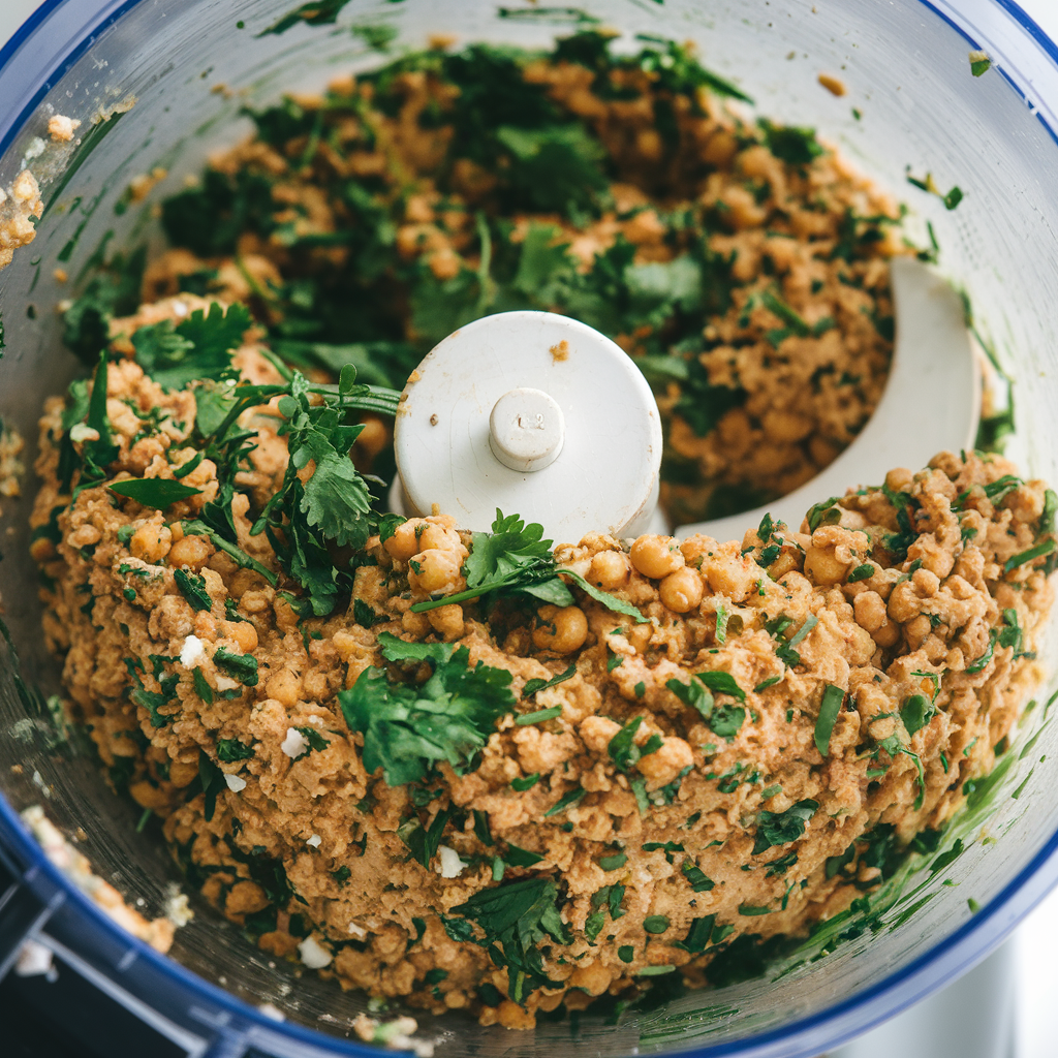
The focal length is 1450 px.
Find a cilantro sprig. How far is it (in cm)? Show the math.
Pixel: (520, 571)
Edge pixels: (467, 561), (645, 618)
Size in pixels = √((645 - 467)² + (618 - 561)²) = 187 px
Real size ≈ 3.0 cm
Distance = focal length × real size / size in pixels = 1450 × 3.0 / 187 = 23.3 cm
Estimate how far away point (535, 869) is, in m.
0.226
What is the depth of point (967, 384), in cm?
28.9
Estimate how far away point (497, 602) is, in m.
0.238
